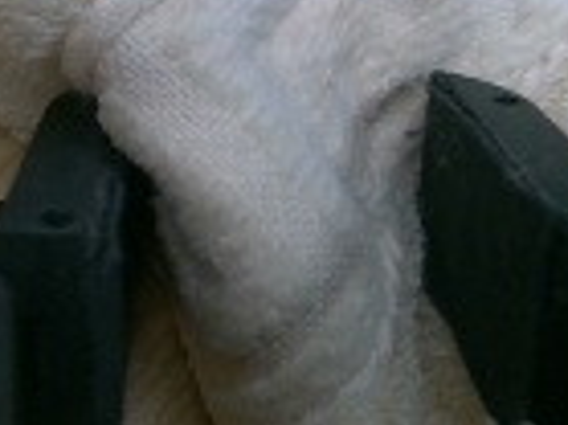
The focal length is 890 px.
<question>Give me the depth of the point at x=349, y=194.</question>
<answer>~9.3 cm.</answer>
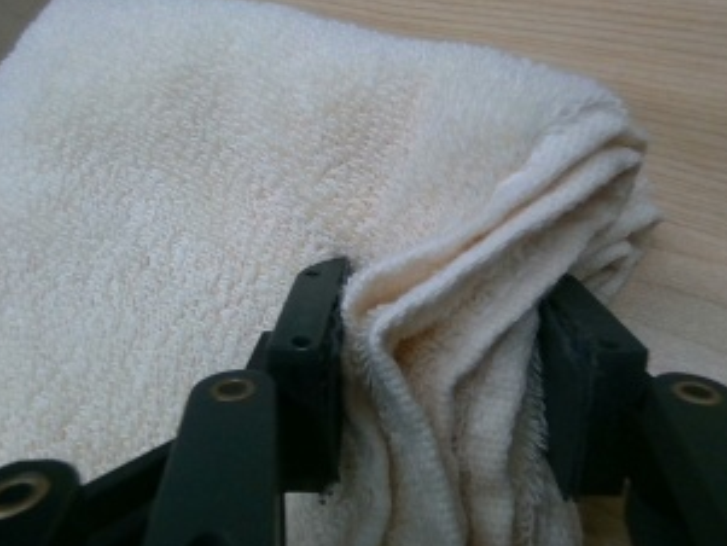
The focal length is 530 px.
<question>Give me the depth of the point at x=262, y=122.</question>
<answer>~9.9 cm.</answer>
